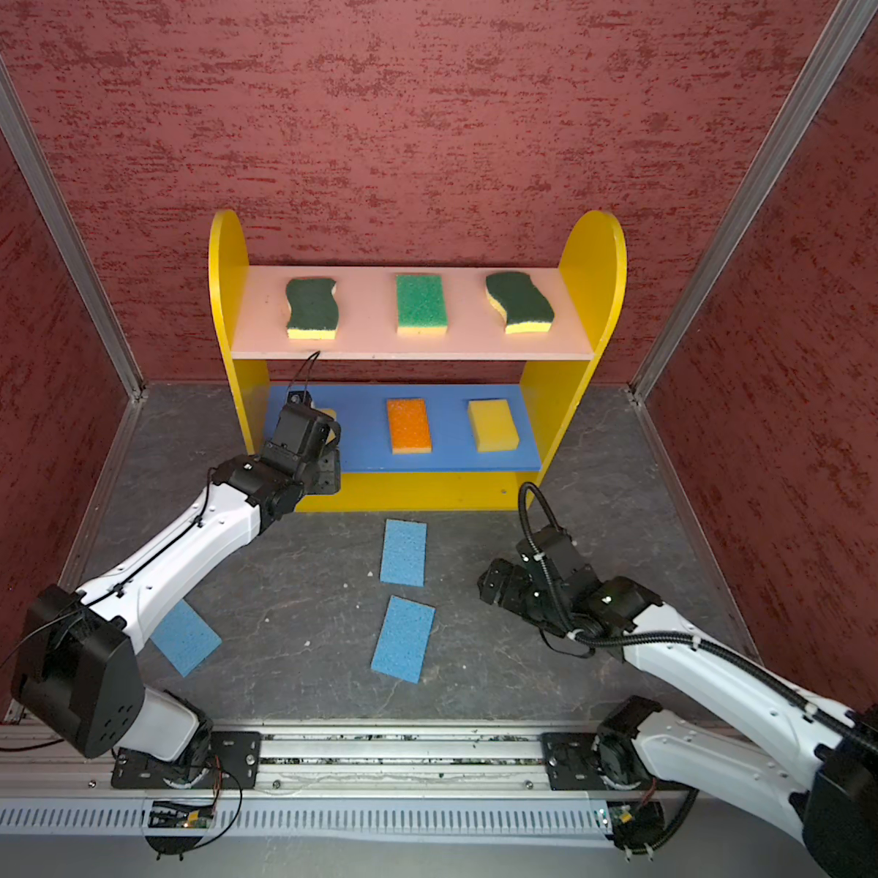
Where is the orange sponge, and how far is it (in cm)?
(409, 421), 95.9 cm
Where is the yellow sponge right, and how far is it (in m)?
(495, 429), 0.941 m
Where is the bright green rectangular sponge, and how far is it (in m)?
(421, 310), 0.732 m
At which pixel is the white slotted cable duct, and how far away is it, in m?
(1, 816), 0.725 m
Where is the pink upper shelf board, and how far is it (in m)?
(366, 298), 0.777 m
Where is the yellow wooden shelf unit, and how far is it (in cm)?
(227, 245), 65.2 cm
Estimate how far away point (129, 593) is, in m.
0.46
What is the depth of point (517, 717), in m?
0.80
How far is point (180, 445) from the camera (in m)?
1.14
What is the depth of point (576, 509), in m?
1.04
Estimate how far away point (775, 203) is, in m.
0.87
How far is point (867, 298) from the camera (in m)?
0.71
